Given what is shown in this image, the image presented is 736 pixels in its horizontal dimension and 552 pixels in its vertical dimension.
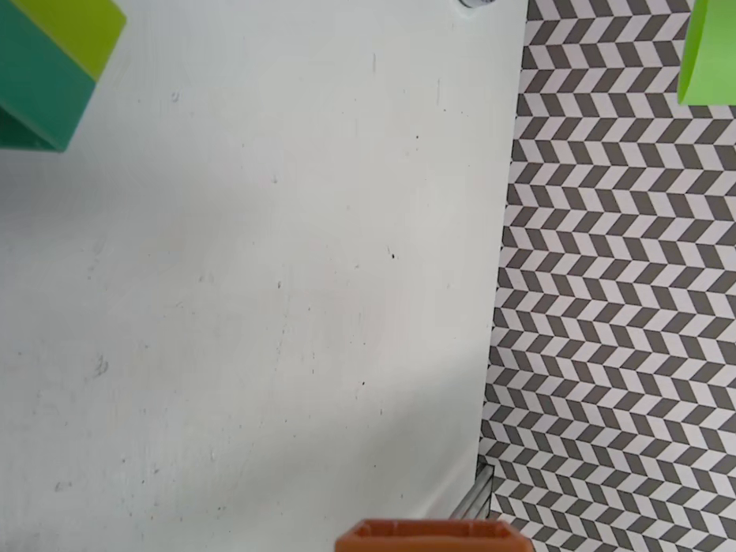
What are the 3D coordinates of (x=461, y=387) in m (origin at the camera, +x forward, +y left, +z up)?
(0.552, -0.103, -0.114)

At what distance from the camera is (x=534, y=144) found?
65.3 cm

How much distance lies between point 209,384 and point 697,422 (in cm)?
59.0

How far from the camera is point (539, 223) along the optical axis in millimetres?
658

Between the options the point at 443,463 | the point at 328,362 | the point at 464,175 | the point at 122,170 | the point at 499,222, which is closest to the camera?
the point at 122,170

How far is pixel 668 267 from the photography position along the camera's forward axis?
590 millimetres

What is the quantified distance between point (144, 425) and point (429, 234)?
286 mm

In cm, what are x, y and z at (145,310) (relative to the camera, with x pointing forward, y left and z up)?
(20.1, 8.1, -1.4)

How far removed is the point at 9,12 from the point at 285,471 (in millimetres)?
228

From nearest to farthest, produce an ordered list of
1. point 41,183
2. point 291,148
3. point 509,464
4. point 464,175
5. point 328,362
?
point 41,183
point 291,148
point 328,362
point 464,175
point 509,464

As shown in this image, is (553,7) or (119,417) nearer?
(119,417)

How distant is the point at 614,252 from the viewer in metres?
0.617

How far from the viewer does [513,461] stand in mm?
697

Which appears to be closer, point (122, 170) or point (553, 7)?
point (122, 170)

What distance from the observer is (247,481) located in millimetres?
261

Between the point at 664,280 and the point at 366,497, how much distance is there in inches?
16.94

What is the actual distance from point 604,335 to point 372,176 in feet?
1.396

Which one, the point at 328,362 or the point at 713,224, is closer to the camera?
the point at 328,362

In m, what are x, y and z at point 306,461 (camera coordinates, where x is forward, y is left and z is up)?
(0.309, 0.035, -0.105)

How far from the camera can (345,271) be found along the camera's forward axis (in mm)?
326

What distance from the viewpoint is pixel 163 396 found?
0.211 meters

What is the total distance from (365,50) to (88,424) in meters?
0.238

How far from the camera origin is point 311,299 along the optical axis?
0.298m
